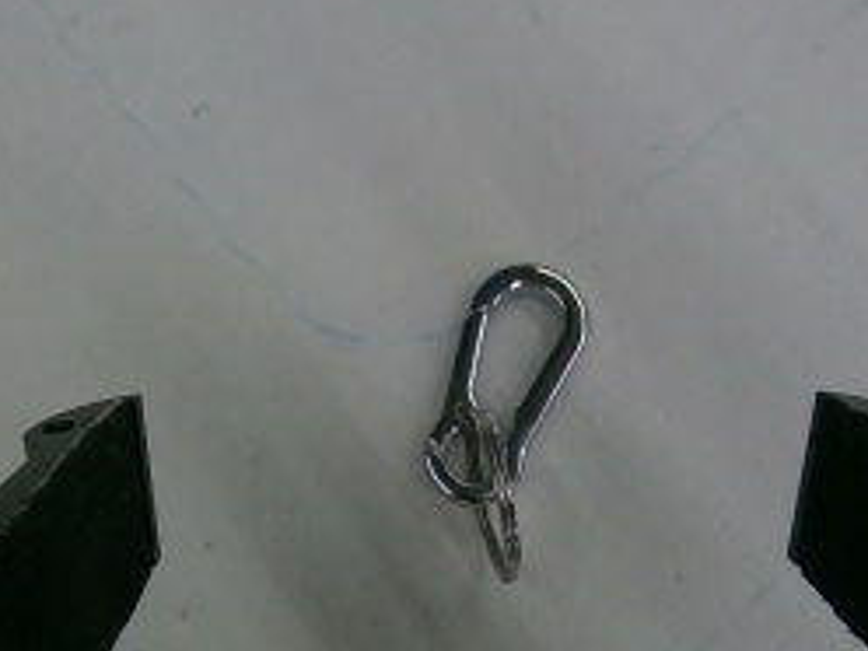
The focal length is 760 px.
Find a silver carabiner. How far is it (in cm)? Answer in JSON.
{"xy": [491, 453], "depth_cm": 14.3}
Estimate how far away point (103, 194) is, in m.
0.158
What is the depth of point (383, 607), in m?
0.139
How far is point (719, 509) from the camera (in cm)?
13.9
